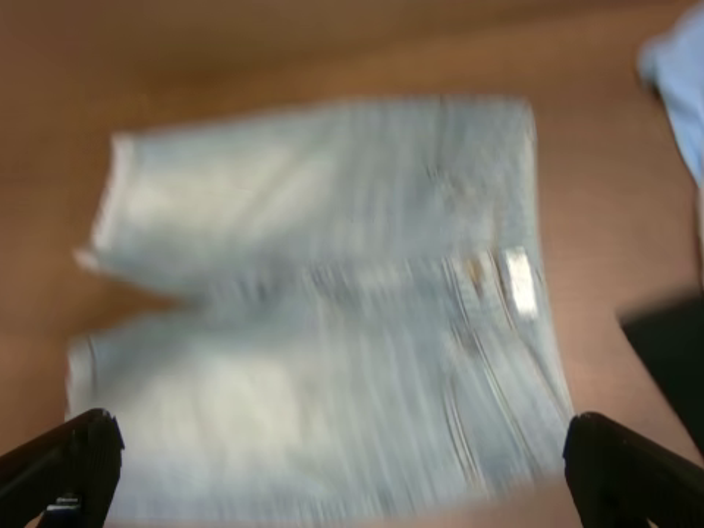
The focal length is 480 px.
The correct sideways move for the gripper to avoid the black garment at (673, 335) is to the left.
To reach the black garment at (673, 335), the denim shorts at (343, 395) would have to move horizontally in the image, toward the right.
